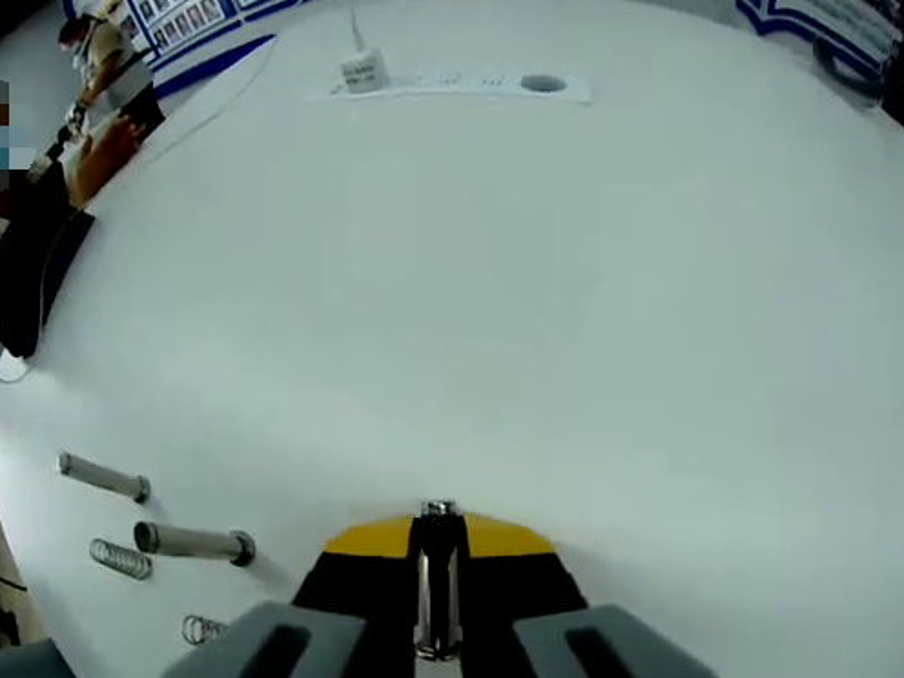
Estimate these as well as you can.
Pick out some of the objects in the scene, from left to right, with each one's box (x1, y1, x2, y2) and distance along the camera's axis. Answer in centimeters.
1. white power strip: [313, 69, 592, 104]; 29.2 cm
2. white charger plug: [341, 47, 388, 95]; 29.4 cm

